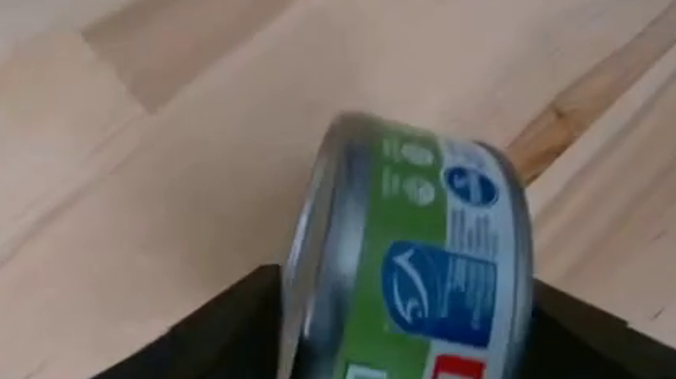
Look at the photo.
Q: What is the distance between pixel (x=461, y=374) and pixel (x=51, y=363), measured point to point?
A) 25.8 cm B) 12.0 cm
A: B)
Q: Please report the distance between the lens and pixel (x=466, y=232).
A) 5.4 cm B) 8.2 cm C) 12.6 cm D) 19.2 cm
A: B)
Q: Which would the camera see as farther away: pixel (x=461, y=374) or pixel (x=586, y=101)?
A) pixel (x=586, y=101) B) pixel (x=461, y=374)
A: A)
Q: As seen in the photo, which lies farther from the camera: pixel (x=441, y=373) or pixel (x=51, y=363)?
A) pixel (x=51, y=363) B) pixel (x=441, y=373)
A: A)
Q: I'd like the distance from the camera to pixel (x=443, y=378).
A) 31.5 cm B) 15.8 cm C) 7.9 cm
A: C)
Q: Camera distance of pixel (x=80, y=123)?
A) 14.9 cm B) 27.4 cm C) 8.1 cm D) 4.4 cm
A: A)
Q: Not the pixel distance, the real one: how far is pixel (x=80, y=123) from pixel (x=441, y=373)?
A) 12.3 cm B) 6.6 cm C) 22.7 cm D) 42.0 cm
A: A)
Q: Taking depth into account, what's the distance between pixel (x=586, y=101) and pixel (x=443, y=378)?
A) 13.2 cm B) 26.9 cm
A: A)
